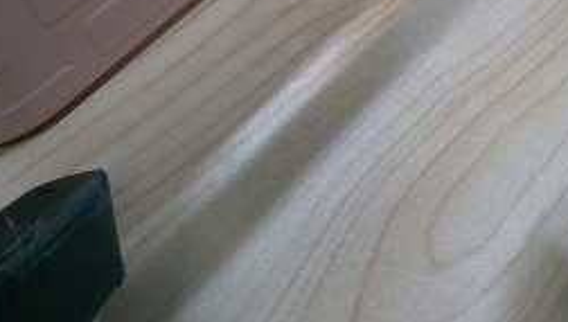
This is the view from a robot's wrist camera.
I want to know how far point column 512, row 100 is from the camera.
Estimated at 0.110 metres.
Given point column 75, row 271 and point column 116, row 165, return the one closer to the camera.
Point column 75, row 271 is nearer.
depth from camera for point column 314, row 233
The camera is 0.097 metres from point column 314, row 233.
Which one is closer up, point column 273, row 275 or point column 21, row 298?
point column 21, row 298
